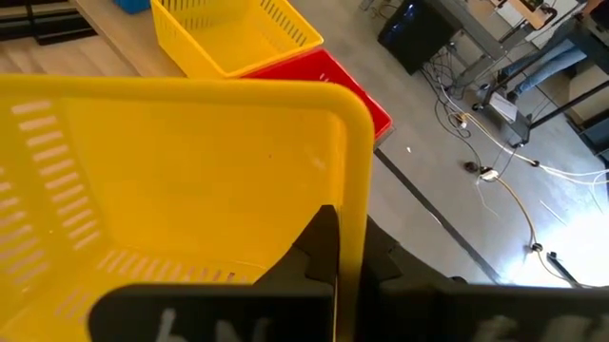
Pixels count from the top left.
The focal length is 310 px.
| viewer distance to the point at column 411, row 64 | 2.6 m. |
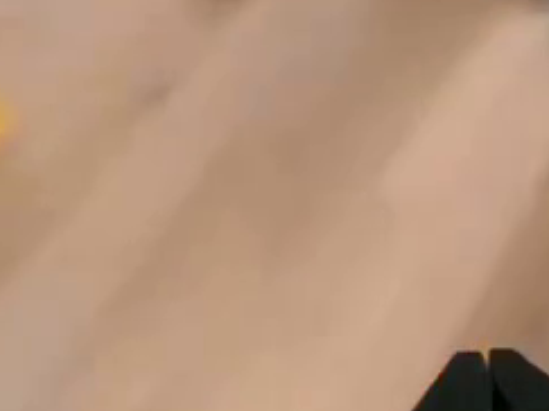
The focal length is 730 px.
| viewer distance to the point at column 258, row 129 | 0.5 m. |
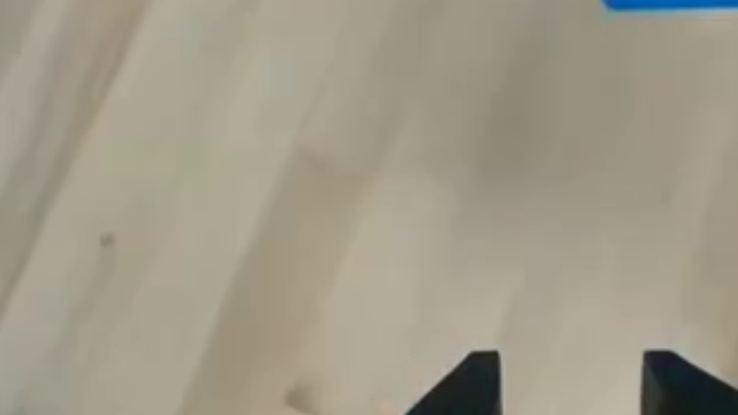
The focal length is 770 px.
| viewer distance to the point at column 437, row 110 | 0.4 m. |
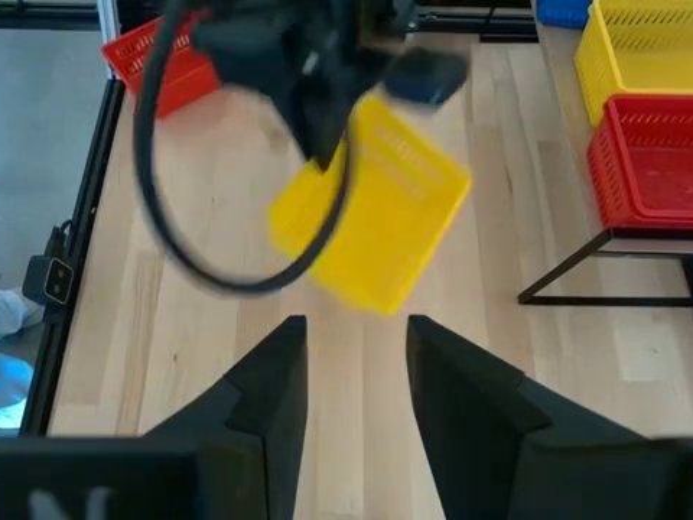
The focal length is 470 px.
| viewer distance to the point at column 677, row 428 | 0.5 m. |
